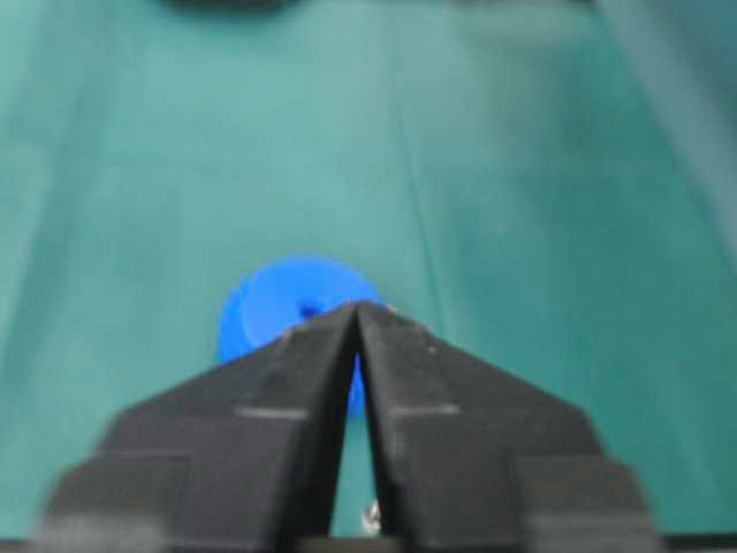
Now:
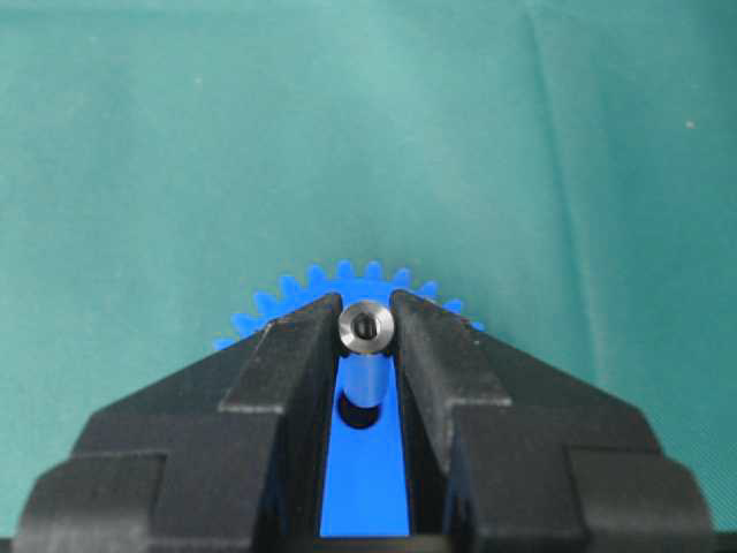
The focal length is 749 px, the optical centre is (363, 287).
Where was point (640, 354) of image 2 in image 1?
[487, 340]
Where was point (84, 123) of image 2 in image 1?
[172, 211]
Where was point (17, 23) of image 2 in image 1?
[138, 162]
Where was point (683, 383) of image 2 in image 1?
[512, 356]
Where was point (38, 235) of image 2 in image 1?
[141, 261]
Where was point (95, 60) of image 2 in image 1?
[180, 183]
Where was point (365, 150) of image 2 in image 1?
[332, 234]
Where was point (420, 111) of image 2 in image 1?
[364, 219]
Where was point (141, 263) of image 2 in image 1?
[199, 278]
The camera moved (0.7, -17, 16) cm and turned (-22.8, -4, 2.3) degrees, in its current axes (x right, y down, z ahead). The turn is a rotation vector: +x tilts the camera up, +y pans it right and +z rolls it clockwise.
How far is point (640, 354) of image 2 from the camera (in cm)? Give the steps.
In image 1: (487, 340)
Lens distortion: small
Corrected for the turn = (487, 340) rotated by (22.8, 4, -2.3) degrees = (546, 24)
Shift in y = 24 - 354 = -330 px
Pixels from centre = 24 - 287 = -263 px
Depth = (focal length × move down - pixels from centre × move ahead) / shift = (749 × (-17) - (-263) × 16) / (-330) = (-12733 - (-4208)) / (-330) = -8525 / (-330) = 25.8 cm
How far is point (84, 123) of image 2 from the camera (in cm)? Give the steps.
In image 1: (172, 211)
Lens distortion: small
Corrected for the turn = (172, 211) rotated by (22.8, 4, -2.3) degrees = (197, -109)
Shift in y = -109 - 123 = -232 px
Pixels from centre = -109 - 287 = -396 px
Depth = (focal length × move down - pixels from centre × move ahead) / shift = (749 × (-17) - (-396) × 16) / (-232) = (-12733 - (-6336)) / (-232) = -6397 / (-232) = 27.6 cm
